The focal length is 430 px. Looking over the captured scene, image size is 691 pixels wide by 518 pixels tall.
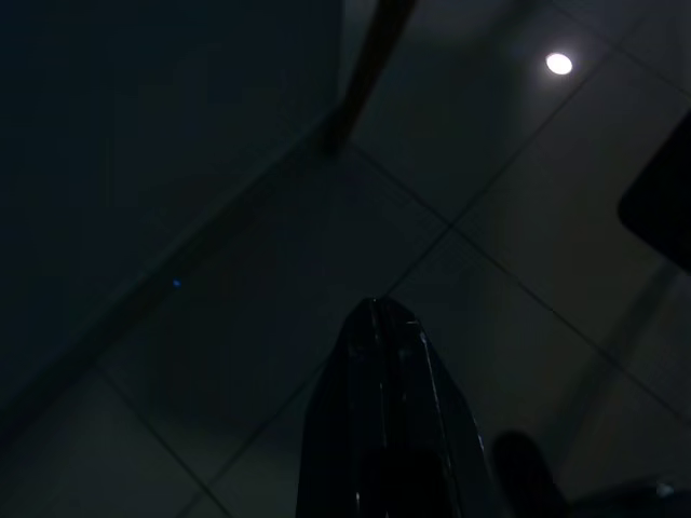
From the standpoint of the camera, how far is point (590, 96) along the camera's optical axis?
0.900 meters

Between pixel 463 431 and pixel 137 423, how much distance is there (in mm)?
752

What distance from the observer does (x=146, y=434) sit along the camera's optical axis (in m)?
0.686

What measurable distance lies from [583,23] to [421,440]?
3.853 ft

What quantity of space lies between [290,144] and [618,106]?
68.9cm

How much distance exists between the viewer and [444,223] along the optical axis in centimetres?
80.6

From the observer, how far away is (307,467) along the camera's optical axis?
0.241ft

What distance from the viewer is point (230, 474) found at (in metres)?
0.661

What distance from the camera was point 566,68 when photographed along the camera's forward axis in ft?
3.007

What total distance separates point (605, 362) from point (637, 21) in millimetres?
793

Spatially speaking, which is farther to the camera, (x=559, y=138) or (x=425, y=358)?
(x=559, y=138)

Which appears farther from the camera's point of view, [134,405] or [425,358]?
[134,405]

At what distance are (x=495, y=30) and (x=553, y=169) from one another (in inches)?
13.55

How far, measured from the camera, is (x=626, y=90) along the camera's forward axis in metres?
0.907

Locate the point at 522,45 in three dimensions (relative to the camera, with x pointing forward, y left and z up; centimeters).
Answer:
(92.8, -38.4, 46.7)

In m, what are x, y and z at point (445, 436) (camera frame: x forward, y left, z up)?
(0.069, -0.016, -0.028)

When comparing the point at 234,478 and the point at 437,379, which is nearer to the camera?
the point at 437,379

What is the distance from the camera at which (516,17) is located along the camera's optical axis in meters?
0.947

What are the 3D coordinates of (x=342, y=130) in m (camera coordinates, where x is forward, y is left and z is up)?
(0.827, 0.004, 0.251)

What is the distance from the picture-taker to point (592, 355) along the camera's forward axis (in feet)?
2.417

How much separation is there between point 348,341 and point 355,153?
790 mm
